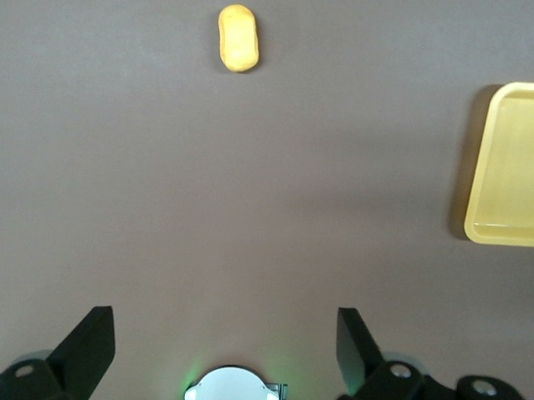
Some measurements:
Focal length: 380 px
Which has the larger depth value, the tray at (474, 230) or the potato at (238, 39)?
the tray

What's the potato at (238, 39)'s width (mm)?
55 mm

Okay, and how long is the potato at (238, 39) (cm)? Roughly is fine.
9 cm

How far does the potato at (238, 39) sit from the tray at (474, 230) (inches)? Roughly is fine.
19 in

